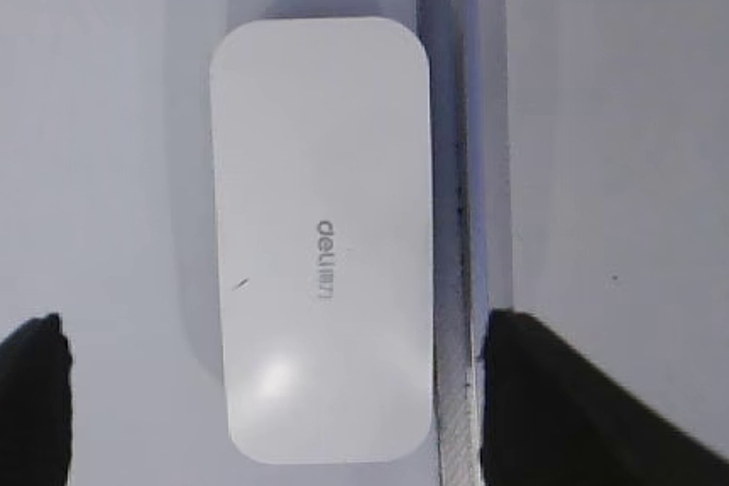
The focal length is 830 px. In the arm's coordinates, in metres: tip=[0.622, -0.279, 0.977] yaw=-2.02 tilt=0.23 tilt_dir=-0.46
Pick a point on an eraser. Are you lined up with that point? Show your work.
Eraser: at (322, 243)
Spot straight below the gripper: (266, 201)
Error right in the image ≈ 0.015 m
Error up in the image ≈ -0.011 m
Image right, in the arm's axes = (cos(yaw), sin(yaw)) = (cos(-2.02), sin(-2.02)) = (-0.434, -0.901)
Image up, in the arm's axes = (-sin(yaw), cos(yaw)) = (0.901, -0.434)
Move = error right · image right + error up · image up = 0.015 · (-0.434, -0.901) + (-0.011) · (0.901, -0.434) = (-0.016, -0.009) m
Goal = tip + move = (0.622, -0.279) + (-0.016, -0.009) = (0.606, -0.288) m
Distance to move = √((-0.016)² + (-0.009)²) = 0.018 m
Lined up (within 0.02 m)? 0.018 < 0.02, so yes
